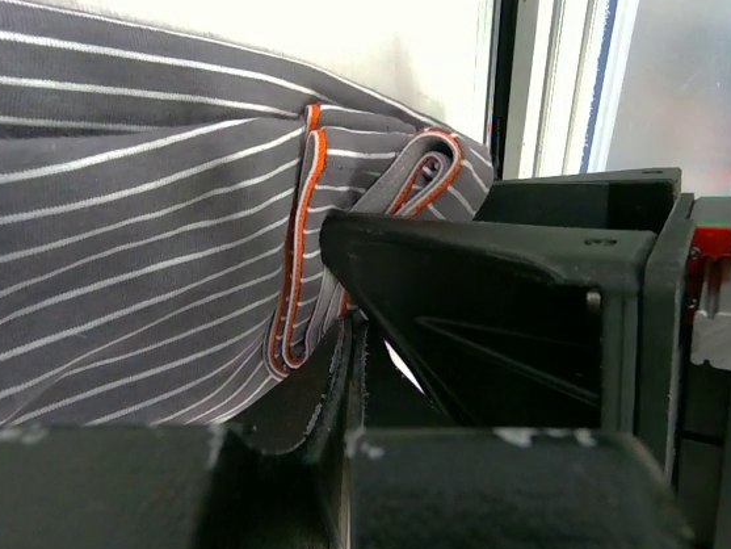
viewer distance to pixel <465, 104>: 182 millimeters.
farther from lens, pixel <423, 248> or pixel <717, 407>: Pixel <423, 248>.
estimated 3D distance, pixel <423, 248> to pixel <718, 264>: 56 millimeters.
